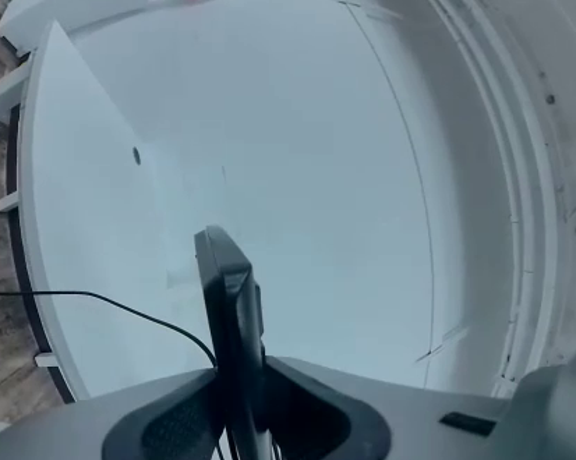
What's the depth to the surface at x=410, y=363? 121.4 cm
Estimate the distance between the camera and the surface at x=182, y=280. 77.2 cm
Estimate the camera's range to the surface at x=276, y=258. 92.1 cm
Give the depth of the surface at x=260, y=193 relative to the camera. 91.5 cm
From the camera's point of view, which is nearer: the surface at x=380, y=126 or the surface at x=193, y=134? the surface at x=193, y=134
